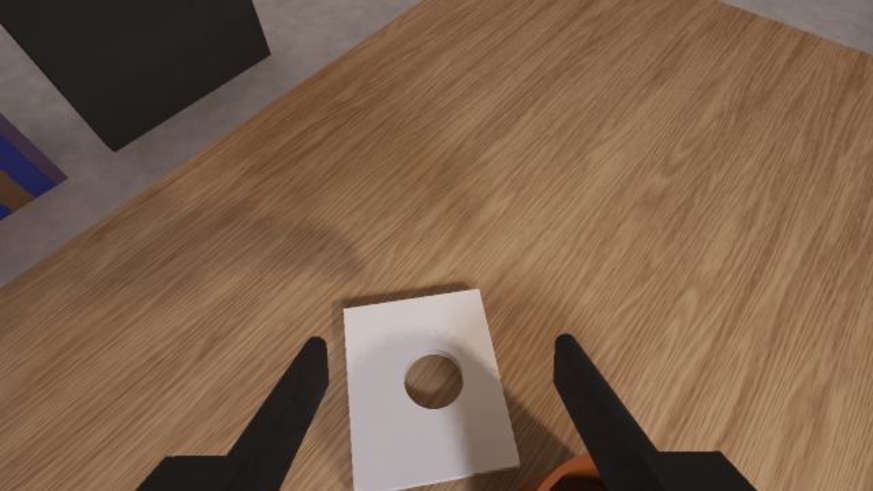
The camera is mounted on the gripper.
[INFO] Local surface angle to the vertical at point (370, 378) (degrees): 90
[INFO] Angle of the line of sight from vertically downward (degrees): 32
